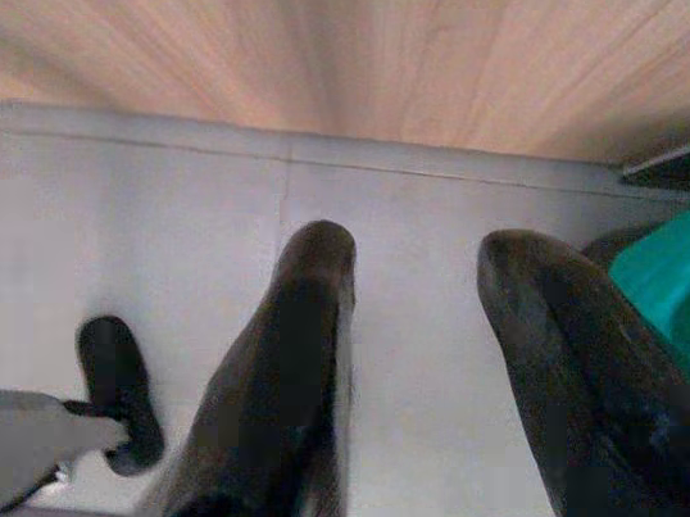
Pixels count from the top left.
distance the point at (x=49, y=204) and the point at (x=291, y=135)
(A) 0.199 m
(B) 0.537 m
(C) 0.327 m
C

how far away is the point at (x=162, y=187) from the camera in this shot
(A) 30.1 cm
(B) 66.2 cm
B

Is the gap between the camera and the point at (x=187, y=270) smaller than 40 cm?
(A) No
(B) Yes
A

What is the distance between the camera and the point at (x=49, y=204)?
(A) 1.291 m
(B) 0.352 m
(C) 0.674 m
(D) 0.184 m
C

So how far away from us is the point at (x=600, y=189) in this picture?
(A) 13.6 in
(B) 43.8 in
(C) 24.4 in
C

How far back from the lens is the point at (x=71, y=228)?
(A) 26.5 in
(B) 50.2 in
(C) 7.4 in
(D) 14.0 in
A

